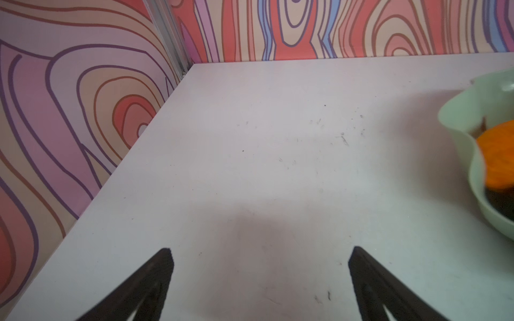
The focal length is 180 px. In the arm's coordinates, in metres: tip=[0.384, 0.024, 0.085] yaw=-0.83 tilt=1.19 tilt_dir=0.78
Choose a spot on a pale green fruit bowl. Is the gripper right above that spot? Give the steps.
Pale green fruit bowl: at (468, 116)
Where the gripper would land: (266, 286)
Offset right in the image ~ 0.203 m
Offset up in the image ~ 0.115 m
Image right, in the arm's axes = (cos(yaw), sin(yaw)) = (cos(-0.83), sin(-0.83)) = (0.675, -0.738)
Image up, in the arm's axes = (-sin(yaw), cos(yaw)) = (0.738, 0.675)
Move = offset right * image right + offset up * image up = 0.203 * (0.675, -0.738) + 0.115 * (0.738, 0.675) = (0.222, -0.072) m
Goal = tip + move = (0.384, 0.024) + (0.222, -0.072) = (0.606, -0.048) m
Distance to move = sqrt(0.222**2 + (-0.072)**2) = 0.233 m
Lined up (within 0.02 m)? 0.233 >= 0.02, so no
